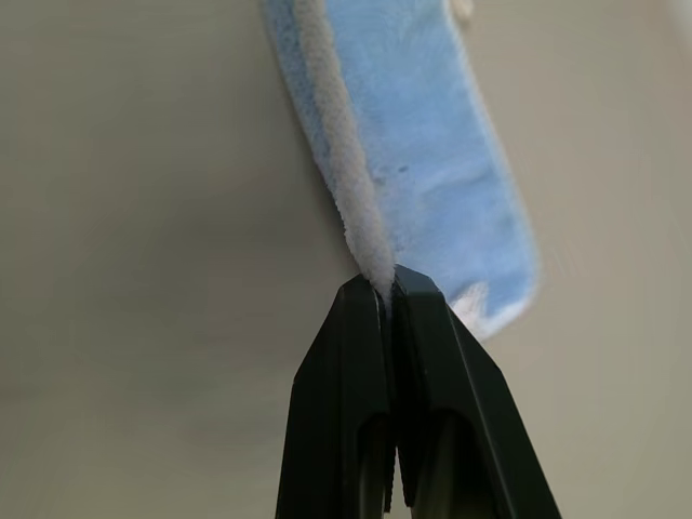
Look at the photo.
1. How far away from the viewer does the spot at [313, 349] sit?
2.7 in
2. Depth to the spot at [446, 324], please.
2.7 in
3. Find the distance between the spot at [306, 367] and the camera.
2.6 in
4. I want to know how far the spot at [442, 345] is from the camera.
2.6 in
5. In this picture, how far from the camera is the spot at [356, 297]?
3.0 in
6. Find the distance between the spot at [442, 361] and the camera.
2.5 in
7. depth from camera for the spot at [430, 362]
2.5 in
